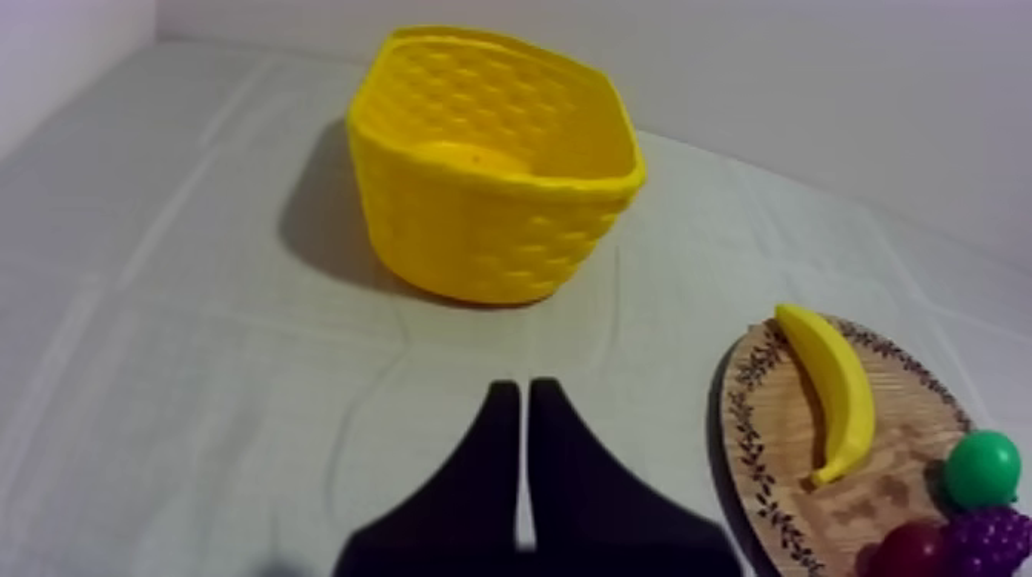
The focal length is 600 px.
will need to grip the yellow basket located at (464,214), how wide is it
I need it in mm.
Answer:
175 millimeters
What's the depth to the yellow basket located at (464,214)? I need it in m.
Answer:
The depth is 0.336 meters.
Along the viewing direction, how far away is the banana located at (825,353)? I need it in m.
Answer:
Looks like 0.414 meters.
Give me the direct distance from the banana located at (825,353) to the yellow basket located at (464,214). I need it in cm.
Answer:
Around 29.4 centimeters.
